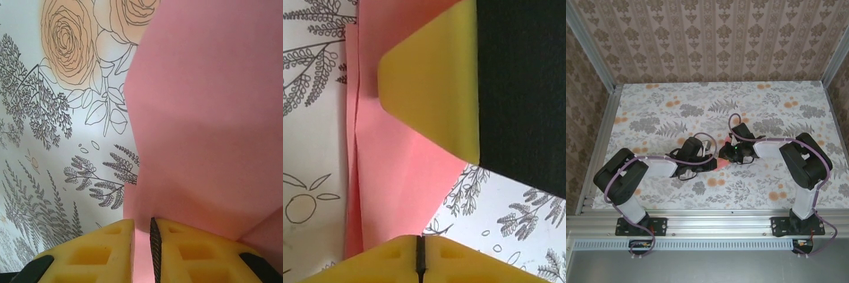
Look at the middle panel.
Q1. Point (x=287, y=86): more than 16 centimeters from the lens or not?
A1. no

